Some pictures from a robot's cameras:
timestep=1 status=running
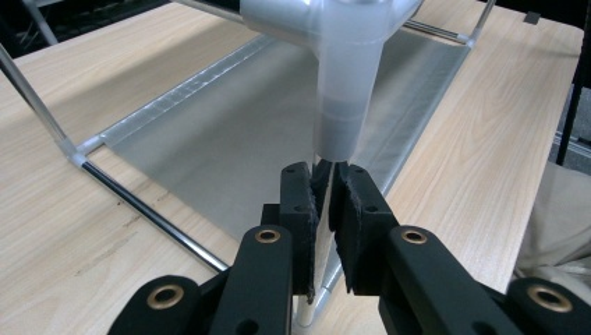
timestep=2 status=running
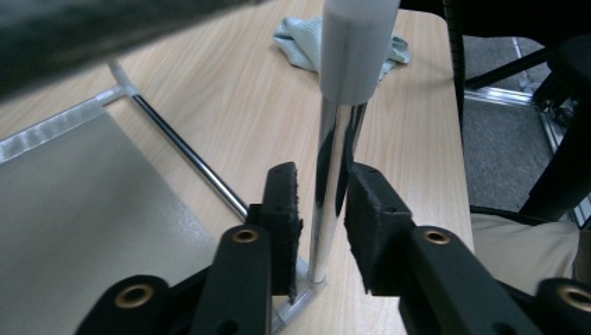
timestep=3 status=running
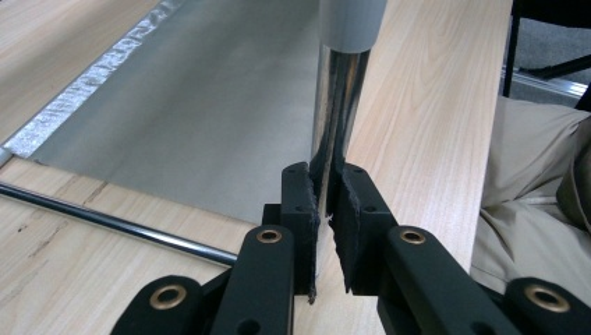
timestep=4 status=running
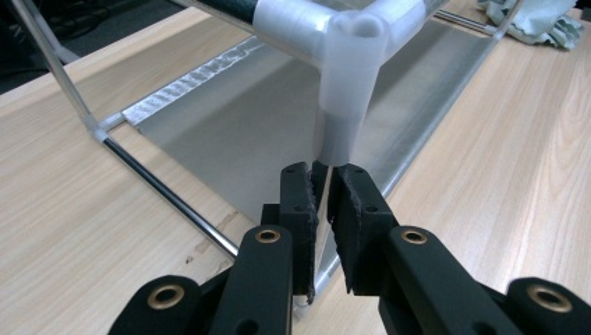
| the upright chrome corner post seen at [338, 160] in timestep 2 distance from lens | 86 millimetres |
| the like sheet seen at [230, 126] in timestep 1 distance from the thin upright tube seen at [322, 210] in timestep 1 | 255 millimetres |
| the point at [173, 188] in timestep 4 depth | 273 millimetres |
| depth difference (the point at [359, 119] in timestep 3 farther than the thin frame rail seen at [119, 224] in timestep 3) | 60 millimetres |
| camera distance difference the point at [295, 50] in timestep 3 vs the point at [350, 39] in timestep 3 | 270 millimetres |
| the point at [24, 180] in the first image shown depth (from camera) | 277 millimetres |
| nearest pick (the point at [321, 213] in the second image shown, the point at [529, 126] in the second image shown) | The point at [321, 213] in the second image shown |
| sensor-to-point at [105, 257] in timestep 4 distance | 233 millimetres |
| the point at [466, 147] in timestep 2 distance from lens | 1095 millimetres |
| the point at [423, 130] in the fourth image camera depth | 325 millimetres |
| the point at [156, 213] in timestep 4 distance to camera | 257 millimetres |
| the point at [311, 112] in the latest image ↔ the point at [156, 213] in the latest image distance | 188 millimetres |
